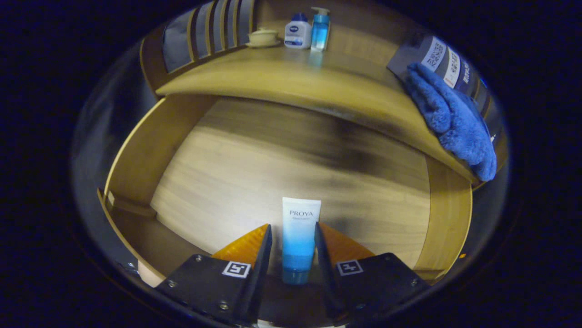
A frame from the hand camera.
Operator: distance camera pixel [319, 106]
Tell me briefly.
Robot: 11.2 centimeters, roughly.
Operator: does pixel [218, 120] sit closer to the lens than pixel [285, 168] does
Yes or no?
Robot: no
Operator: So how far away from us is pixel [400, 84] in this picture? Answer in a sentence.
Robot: Its depth is about 16.9 centimeters.
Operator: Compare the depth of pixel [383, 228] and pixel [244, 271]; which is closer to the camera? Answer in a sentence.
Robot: Pixel [244, 271] is the nearer one.
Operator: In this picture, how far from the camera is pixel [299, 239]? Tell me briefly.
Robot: 14.3 centimeters, roughly.
